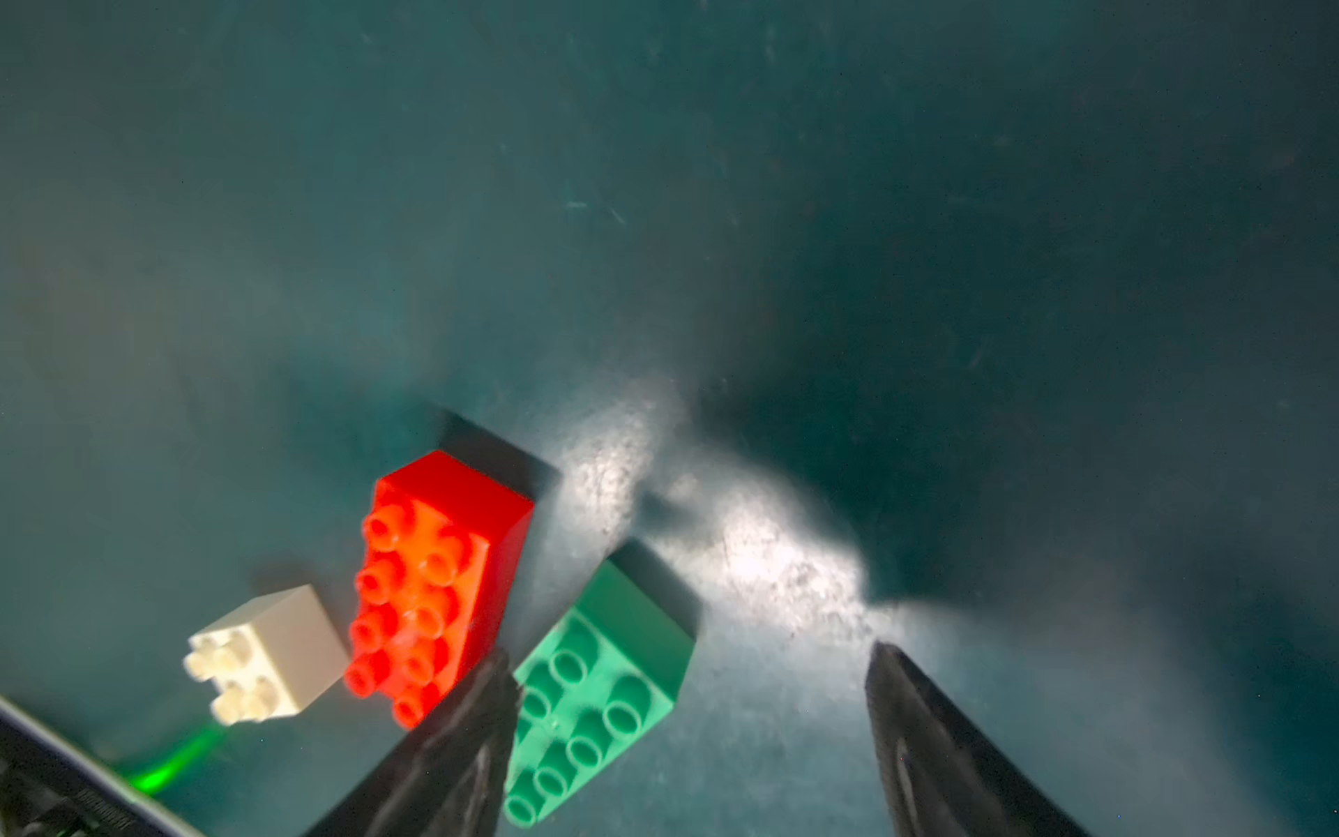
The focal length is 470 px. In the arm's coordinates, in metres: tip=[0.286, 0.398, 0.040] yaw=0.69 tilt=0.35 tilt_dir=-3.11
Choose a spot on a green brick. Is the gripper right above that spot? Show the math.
Green brick: pixel (602, 675)
Going straight down, the gripper lands at: (709, 590)
Error right in the image ≈ -0.020 m
Error up in the image ≈ -0.009 m
Image right, in the arm's axes = (cos(yaw), sin(yaw)) = (cos(0.69), sin(0.69)) = (0.771, 0.637)
Image up, in the arm's axes = (-sin(yaw), cos(yaw)) = (-0.637, 0.771)
Move = error right · image right + error up · image up = -0.020 · (0.771, 0.637) + (-0.009) · (-0.637, 0.771) = (-0.010, -0.020) m
Goal = tip + move = (0.286, 0.398) + (-0.010, -0.020) = (0.276, 0.378) m
Length of the move = √((-0.010)² + (-0.020)²) = 0.022 m
Lined up (within 0.02 m)? 0.022 ≥ 0.02, so no
